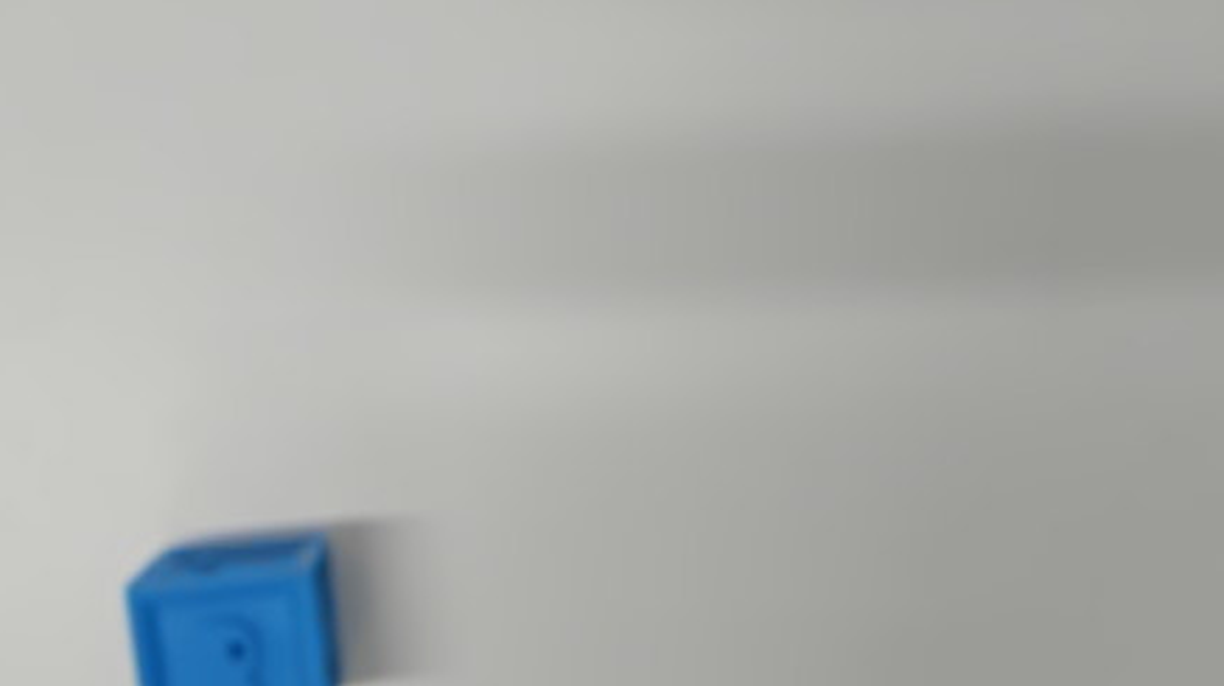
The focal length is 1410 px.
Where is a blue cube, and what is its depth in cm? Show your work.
Pixel: (231, 620)
Edges: (136, 653), (332, 634)
Apparent size = sqrt((332 - 136)^2 + (653 - 634)^2) = 197 px
True size: about 5.6 cm
Depth = focal length * true size / apparent size = 1410 * 5.6 / 197 = 40.1 cm
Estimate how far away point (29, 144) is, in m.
0.43
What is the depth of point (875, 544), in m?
0.47
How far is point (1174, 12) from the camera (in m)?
0.45
